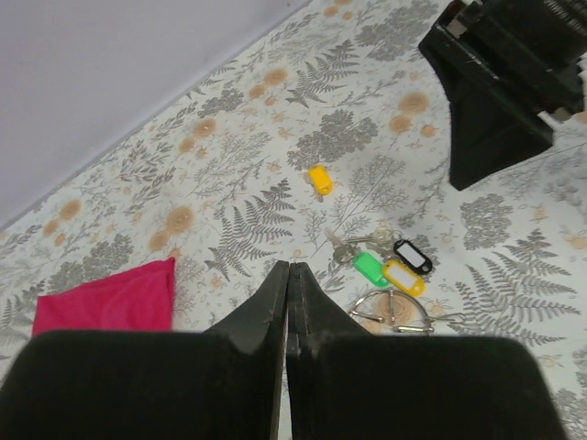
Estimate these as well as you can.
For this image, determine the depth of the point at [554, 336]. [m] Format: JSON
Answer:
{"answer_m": 0.321}
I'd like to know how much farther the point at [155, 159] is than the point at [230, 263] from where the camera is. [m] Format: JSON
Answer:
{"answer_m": 0.132}
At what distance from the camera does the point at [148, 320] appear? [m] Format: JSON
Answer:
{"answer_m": 0.419}
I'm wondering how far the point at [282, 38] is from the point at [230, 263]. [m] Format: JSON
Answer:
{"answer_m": 0.440}
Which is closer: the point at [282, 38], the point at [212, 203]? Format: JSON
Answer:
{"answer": "point at [212, 203]"}
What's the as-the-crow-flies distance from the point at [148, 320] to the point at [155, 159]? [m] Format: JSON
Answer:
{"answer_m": 0.279}
